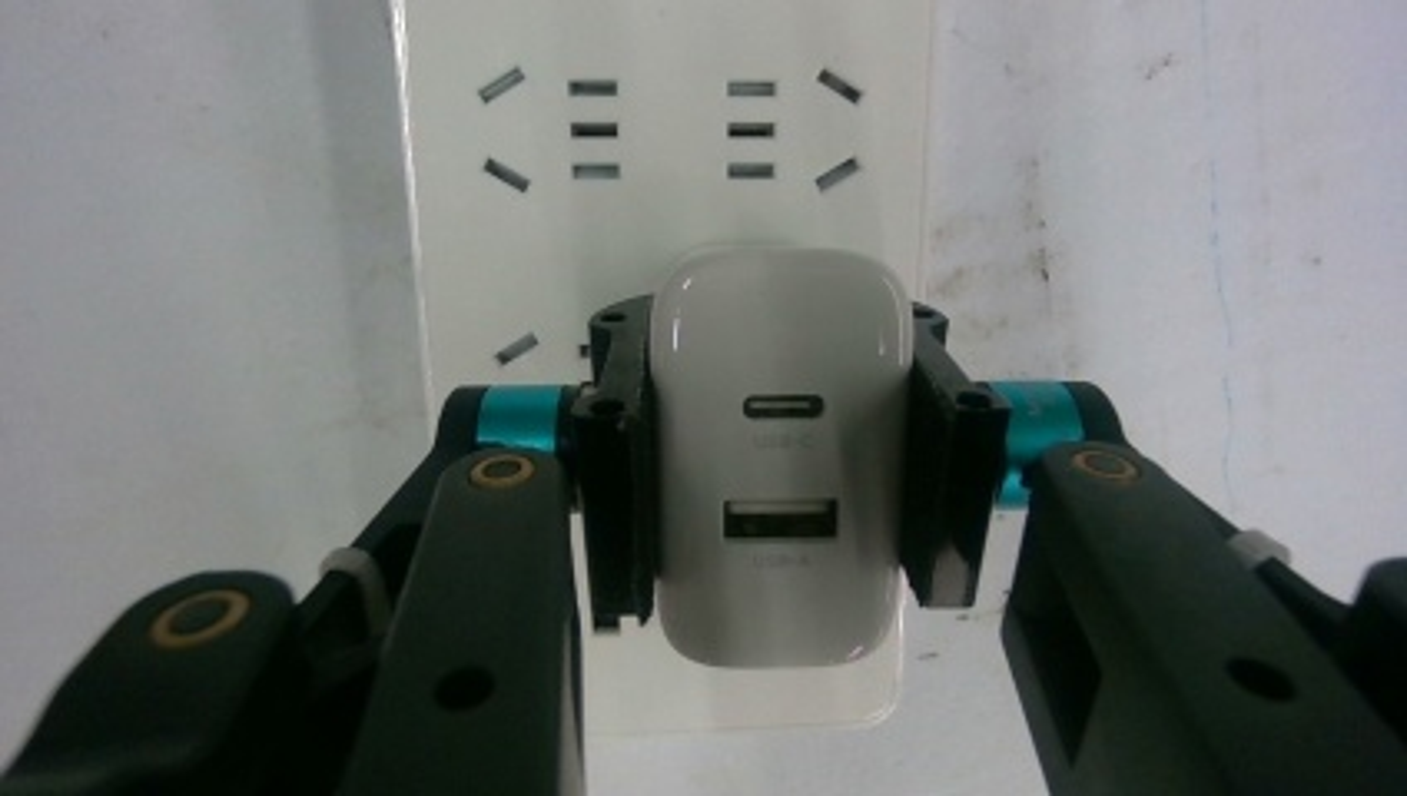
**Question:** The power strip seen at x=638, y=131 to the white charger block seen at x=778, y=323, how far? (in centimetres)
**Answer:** Roughly 5.7 centimetres in a straight line.

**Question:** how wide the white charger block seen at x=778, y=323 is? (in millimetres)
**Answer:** Something like 26 millimetres.

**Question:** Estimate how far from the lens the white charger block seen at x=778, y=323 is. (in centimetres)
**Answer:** It's roughly 7.5 centimetres from the lens.

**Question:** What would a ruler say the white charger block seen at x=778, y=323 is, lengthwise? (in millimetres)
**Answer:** About 46 millimetres, I think.

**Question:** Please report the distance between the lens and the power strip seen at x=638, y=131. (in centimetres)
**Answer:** It's roughly 11.6 centimetres from the lens.

